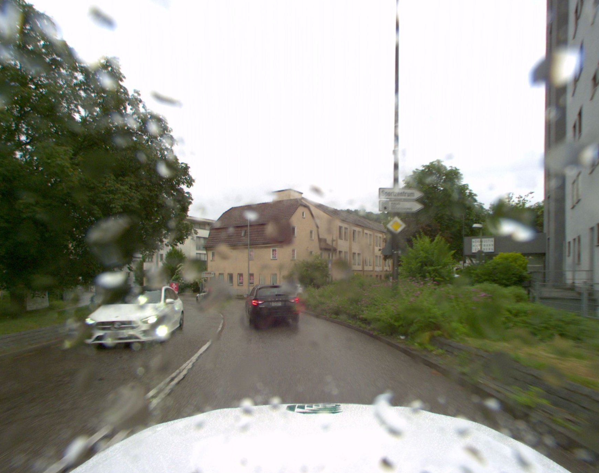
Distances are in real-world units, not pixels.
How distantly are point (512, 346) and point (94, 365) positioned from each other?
8.87 metres

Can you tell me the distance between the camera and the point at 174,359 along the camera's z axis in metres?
6.41

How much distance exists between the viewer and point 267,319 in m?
10.7

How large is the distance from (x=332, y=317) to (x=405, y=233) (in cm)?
1644

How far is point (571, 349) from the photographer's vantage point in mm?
4642

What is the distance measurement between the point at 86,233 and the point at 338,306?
45.8 ft

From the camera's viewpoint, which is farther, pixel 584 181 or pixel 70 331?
pixel 584 181

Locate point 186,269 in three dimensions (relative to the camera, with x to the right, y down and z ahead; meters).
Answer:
(-18.29, 5.36, 54.64)

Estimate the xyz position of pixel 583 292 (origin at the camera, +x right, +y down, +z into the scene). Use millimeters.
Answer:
(8382, 1629, 9526)

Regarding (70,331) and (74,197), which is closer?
(70,331)

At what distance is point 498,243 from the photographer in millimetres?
25514

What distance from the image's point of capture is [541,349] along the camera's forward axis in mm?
4706

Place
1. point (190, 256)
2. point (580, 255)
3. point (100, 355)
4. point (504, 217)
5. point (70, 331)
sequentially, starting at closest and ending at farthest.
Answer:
point (100, 355) < point (70, 331) < point (580, 255) < point (504, 217) < point (190, 256)

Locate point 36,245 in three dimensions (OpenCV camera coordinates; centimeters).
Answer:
(-857, 35, 1123)

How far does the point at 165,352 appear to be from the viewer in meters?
7.33

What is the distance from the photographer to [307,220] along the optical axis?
143 feet

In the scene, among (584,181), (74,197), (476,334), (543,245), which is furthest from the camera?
(543,245)

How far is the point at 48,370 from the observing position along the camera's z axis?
596 centimetres

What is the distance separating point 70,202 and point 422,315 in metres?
12.7

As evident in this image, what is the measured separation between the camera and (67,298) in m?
36.9

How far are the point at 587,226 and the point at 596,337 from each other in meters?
10.5

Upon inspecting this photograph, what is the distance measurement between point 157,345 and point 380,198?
24.6 ft

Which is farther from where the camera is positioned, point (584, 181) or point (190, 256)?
point (190, 256)
